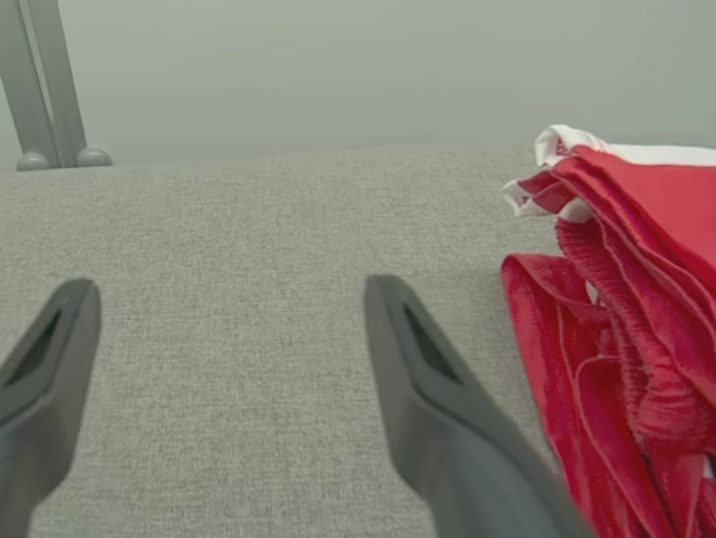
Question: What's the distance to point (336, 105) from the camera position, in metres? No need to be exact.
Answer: Around 0.73 metres

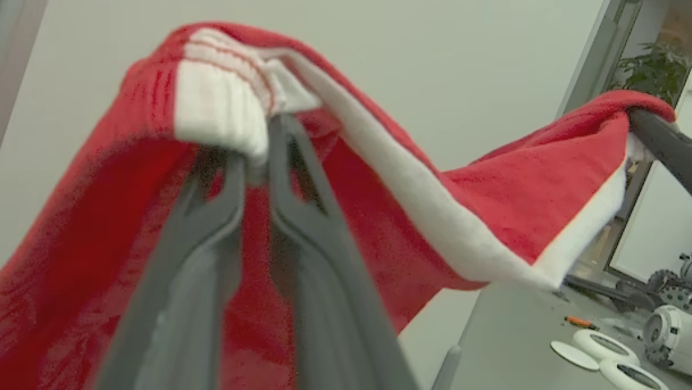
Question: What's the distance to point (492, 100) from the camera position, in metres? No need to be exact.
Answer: Around 0.96 metres

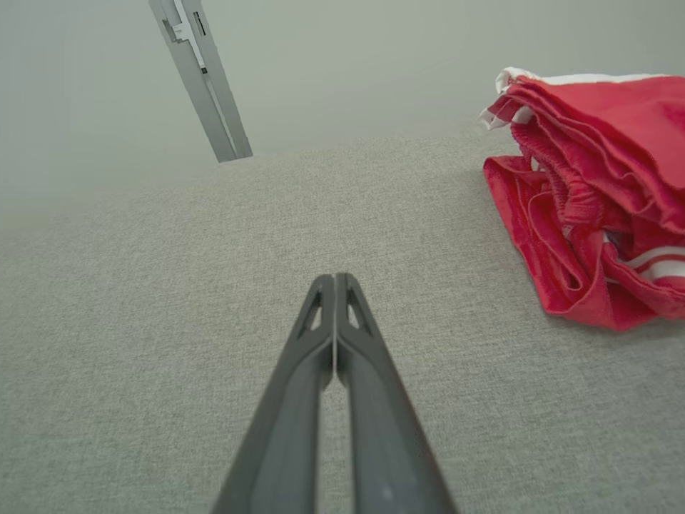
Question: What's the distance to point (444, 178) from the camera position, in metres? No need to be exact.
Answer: Around 0.30 metres

